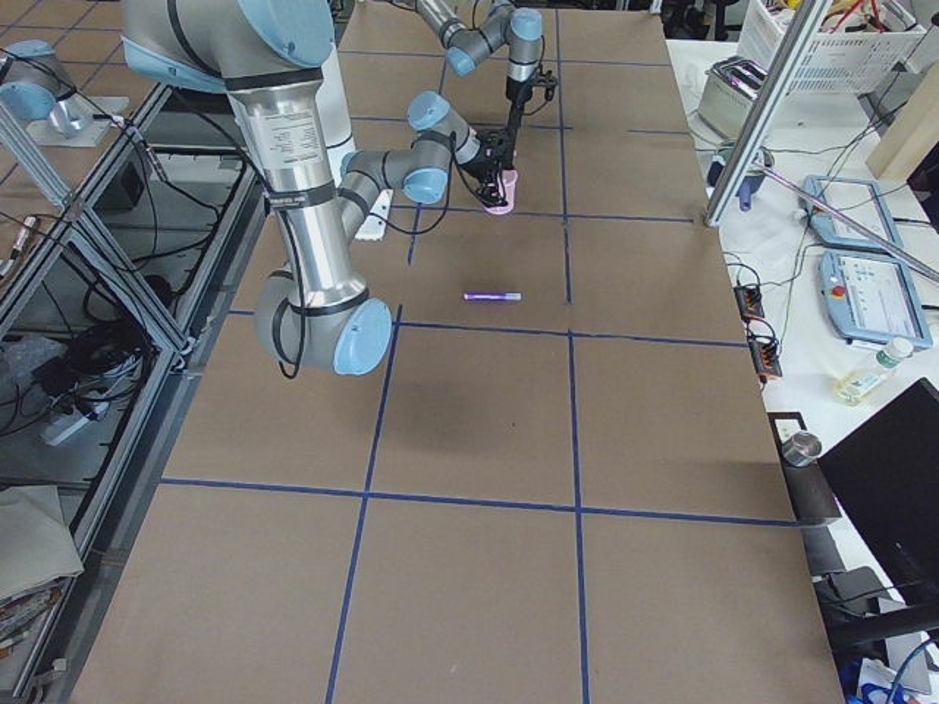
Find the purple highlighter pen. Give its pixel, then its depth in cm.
(471, 295), 129.0 cm
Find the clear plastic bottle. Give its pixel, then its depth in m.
(850, 389), 1.230 m
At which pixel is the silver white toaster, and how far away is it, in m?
(731, 87), 1.738 m
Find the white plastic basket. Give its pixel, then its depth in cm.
(854, 44), 184.0 cm
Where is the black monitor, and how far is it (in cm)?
(886, 471), 85.3 cm
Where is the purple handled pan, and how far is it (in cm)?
(754, 181), 162.2 cm
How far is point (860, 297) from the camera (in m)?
1.413
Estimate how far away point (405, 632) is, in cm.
89.2
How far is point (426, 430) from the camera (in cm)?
110.1
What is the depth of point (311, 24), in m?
0.611
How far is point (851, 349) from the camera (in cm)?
133.7
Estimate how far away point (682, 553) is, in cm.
96.3
